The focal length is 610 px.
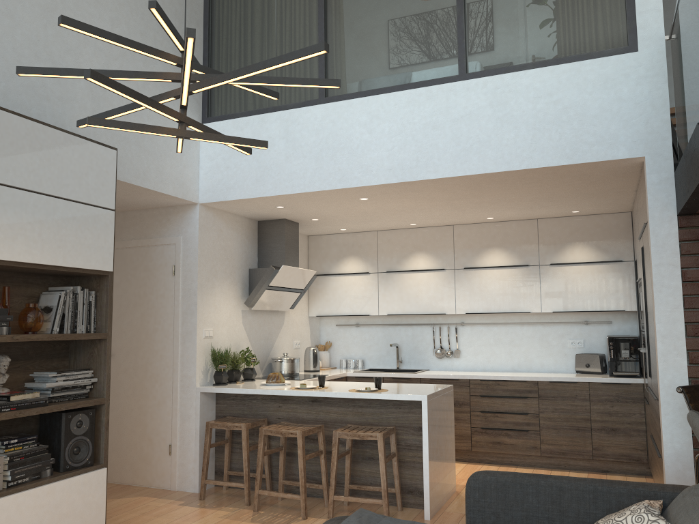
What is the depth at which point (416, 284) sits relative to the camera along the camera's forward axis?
6.54 m

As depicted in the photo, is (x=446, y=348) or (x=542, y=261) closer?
(x=542, y=261)

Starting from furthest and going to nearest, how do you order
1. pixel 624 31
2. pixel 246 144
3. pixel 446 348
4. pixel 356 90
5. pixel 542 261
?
pixel 446 348, pixel 542 261, pixel 356 90, pixel 624 31, pixel 246 144

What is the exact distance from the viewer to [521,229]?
616 cm

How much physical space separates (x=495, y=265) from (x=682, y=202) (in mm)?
2788

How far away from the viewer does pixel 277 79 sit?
6.95ft

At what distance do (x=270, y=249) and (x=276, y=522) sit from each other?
2664 mm

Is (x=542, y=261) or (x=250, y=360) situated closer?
(x=250, y=360)

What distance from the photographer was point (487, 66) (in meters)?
4.37

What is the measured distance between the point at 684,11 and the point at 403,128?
191 centimetres

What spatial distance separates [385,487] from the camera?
413cm

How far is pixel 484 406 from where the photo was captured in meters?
5.88

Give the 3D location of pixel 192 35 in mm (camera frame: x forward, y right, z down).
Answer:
(1565, -405, -587)

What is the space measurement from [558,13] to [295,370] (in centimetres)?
389

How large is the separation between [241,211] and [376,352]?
2.45 metres

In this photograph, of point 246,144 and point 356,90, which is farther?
point 356,90

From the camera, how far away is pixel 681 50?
3523mm

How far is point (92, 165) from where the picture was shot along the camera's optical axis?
3671 mm

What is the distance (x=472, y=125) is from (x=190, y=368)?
2.99 m

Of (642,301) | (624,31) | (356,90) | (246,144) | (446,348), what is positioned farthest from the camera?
(446,348)

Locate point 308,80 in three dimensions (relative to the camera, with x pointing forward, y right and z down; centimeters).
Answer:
(213, -15, -64)

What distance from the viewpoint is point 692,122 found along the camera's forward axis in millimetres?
3272

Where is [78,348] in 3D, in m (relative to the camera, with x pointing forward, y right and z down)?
(3.82, -1.71, 0.54)
